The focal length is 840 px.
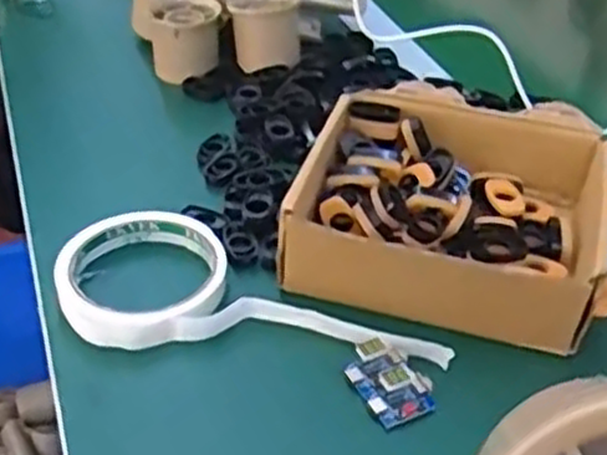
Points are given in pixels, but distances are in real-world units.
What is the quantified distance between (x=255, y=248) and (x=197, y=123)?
19.2cm

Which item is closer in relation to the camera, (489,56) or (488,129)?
(488,129)

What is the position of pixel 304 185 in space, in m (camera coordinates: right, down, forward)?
(0.000, -0.023, 0.461)

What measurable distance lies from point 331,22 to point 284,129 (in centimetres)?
17.6

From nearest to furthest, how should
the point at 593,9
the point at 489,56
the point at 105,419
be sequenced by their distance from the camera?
1. the point at 105,419
2. the point at 489,56
3. the point at 593,9

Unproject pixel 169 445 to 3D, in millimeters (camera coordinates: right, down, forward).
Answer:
(-72, 118, 454)

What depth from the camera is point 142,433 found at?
447 mm

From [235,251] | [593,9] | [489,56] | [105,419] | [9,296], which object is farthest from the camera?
[593,9]

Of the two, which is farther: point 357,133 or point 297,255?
point 357,133

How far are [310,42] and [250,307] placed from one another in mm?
312

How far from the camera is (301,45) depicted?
26.92 inches

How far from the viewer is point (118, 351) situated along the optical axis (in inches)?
17.03

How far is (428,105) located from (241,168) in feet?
0.408

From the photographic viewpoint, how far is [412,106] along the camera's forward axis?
52.8 cm

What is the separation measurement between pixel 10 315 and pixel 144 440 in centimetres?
74.4

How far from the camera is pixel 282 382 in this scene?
46.5 cm

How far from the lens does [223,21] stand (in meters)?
0.649

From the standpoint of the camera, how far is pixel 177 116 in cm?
66.4

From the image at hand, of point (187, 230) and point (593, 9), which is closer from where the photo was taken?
point (187, 230)

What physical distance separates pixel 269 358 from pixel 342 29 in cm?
35.6

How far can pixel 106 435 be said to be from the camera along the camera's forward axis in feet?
1.447

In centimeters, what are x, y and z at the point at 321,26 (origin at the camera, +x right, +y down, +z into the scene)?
(1.5, -16.9, 70.7)

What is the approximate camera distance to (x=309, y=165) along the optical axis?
18.58 inches
